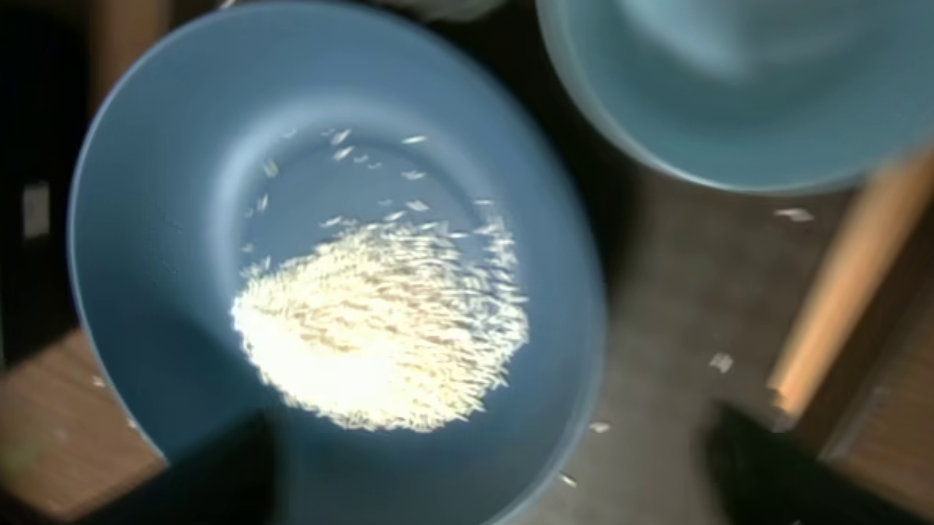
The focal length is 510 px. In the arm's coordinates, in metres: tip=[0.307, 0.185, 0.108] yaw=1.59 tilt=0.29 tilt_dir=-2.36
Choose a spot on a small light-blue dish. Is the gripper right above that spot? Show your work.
Small light-blue dish: at (286, 74)
Going straight down, the gripper lands at: (540, 294)
Gap right in the picture ≈ -0.090 m
Gap up in the picture ≈ 0.081 m
Picture right, in the arm's axes = (cos(yaw), sin(yaw)) = (cos(1.59), sin(1.59)) = (-0.019, 1.000)
Picture up, in the arm's axes = (-sin(yaw), cos(yaw)) = (-1.000, -0.019)
Move = gap right · picture right + gap up · picture up = -0.090 · (-0.019, 1.000) + 0.081 · (-1.000, -0.019) = (-0.079, -0.092) m
New position = tip + move = (0.307, 0.185) + (-0.079, -0.092) = (0.228, 0.093) m
Distance to move = √((-0.079)² + (-0.092)²) = 0.121 m
Lined up (within 0.02 m)? 0.121 ≥ 0.02, so no
